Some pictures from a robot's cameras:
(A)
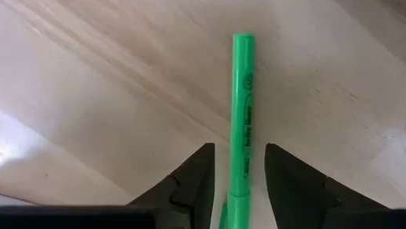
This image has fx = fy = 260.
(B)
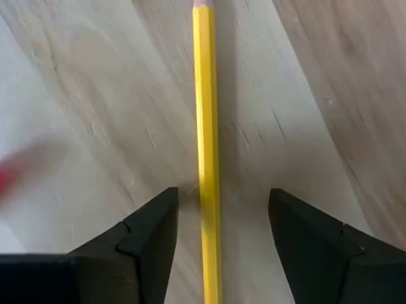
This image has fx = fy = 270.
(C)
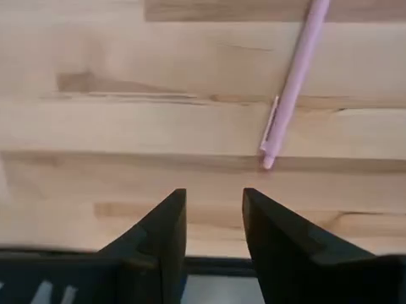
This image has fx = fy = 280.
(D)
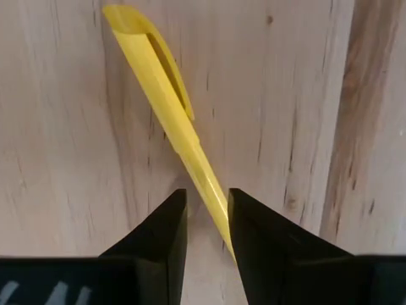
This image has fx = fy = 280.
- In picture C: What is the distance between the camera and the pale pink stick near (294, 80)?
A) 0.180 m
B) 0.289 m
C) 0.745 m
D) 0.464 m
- A) 0.180 m
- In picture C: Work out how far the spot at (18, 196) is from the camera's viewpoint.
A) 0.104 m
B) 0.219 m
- B) 0.219 m
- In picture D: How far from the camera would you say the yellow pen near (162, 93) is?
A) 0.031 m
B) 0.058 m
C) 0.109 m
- C) 0.109 m
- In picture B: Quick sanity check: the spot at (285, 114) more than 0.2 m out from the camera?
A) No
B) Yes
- A) No
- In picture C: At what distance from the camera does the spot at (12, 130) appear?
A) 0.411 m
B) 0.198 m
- B) 0.198 m
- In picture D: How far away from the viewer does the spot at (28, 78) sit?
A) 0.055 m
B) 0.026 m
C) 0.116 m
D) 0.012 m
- C) 0.116 m
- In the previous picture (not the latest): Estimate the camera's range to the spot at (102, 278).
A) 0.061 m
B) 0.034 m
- B) 0.034 m
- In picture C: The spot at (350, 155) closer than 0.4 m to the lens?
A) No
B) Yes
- B) Yes
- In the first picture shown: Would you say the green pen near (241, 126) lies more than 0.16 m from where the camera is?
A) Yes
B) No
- B) No
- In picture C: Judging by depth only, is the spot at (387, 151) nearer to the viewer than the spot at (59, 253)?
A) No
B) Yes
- B) Yes
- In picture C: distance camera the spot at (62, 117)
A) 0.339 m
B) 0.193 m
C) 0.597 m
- B) 0.193 m
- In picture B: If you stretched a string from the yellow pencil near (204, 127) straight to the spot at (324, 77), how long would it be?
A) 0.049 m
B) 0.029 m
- A) 0.049 m
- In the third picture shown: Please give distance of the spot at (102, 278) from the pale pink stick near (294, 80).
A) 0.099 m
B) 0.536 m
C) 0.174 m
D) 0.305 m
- C) 0.174 m
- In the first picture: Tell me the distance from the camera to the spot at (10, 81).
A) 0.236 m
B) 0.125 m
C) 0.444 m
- B) 0.125 m
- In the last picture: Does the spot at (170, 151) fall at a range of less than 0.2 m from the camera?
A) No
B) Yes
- B) Yes
